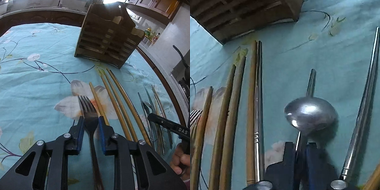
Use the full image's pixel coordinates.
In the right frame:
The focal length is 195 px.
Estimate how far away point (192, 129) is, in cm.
20.8
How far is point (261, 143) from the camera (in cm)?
15.1
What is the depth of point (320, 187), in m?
0.074
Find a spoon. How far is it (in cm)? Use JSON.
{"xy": [310, 114], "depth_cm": 12.6}
